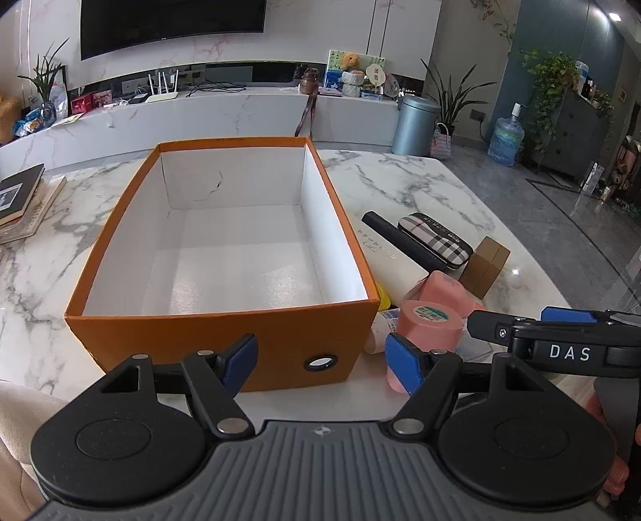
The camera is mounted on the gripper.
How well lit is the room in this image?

Brightly and fairly evenly lit.

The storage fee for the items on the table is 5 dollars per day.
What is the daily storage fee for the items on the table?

The daily storage fee is 5 dollars.

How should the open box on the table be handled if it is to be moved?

It should be gripped securely by its walls and kept level while it is lifted.

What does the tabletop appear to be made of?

Marble or marble-look stone.

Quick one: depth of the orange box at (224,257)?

0.36 meters

